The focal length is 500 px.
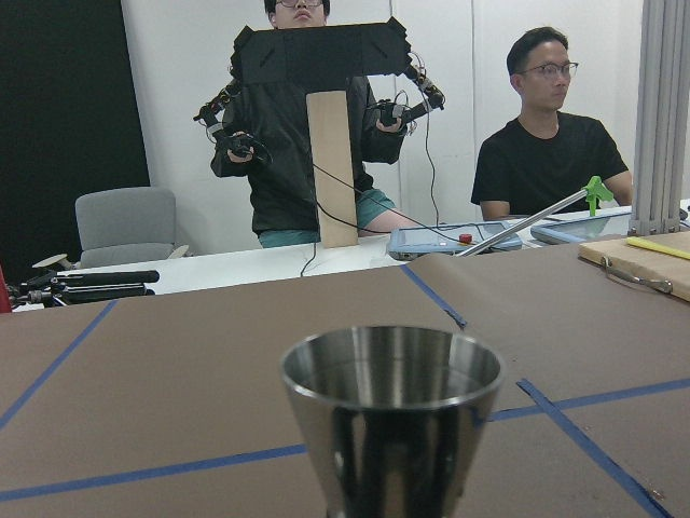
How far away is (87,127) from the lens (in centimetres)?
220.5

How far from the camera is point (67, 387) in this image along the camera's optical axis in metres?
0.444

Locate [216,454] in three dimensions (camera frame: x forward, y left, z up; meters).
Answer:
(0.332, 0.086, -0.128)

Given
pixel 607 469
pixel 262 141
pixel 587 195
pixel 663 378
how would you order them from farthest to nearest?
pixel 262 141 > pixel 587 195 > pixel 663 378 > pixel 607 469

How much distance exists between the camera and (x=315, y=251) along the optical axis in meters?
1.298

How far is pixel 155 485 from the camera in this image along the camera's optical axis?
30.8 centimetres

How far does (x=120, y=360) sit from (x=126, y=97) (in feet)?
6.741

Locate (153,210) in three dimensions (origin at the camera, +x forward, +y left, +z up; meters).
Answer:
(2.194, 0.840, 0.222)

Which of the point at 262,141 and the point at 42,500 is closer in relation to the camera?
the point at 42,500

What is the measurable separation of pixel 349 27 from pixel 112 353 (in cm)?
99.0

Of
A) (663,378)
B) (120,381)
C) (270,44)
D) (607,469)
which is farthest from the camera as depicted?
(270,44)

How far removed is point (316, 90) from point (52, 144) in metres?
1.533

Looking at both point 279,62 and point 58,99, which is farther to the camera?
point 58,99

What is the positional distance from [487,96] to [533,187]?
1.111 metres

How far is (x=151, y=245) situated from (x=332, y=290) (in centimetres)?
177.0

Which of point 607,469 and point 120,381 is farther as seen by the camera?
point 120,381

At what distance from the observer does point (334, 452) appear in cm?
17.2

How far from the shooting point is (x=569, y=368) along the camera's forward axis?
1.315 ft

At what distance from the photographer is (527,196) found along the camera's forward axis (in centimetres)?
172.4

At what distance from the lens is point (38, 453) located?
35.0 cm

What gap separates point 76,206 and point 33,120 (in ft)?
1.326

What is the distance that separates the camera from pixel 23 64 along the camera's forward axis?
2.096 m

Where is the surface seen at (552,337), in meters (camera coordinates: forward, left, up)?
(0.457, -0.189, -0.069)
